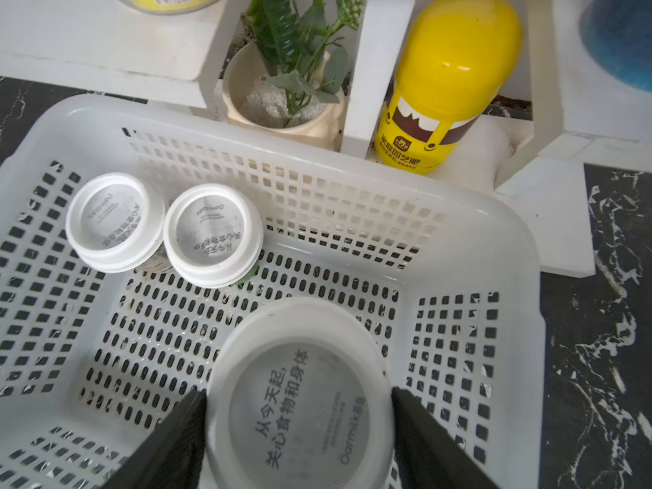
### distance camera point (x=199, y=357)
It's 23.4 centimeters away.

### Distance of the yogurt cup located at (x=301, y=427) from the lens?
8.2 centimeters.

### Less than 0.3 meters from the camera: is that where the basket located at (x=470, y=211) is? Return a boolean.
True

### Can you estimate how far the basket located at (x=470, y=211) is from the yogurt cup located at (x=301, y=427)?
That's roughly 16.0 centimeters.

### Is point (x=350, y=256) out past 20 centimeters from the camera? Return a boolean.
True

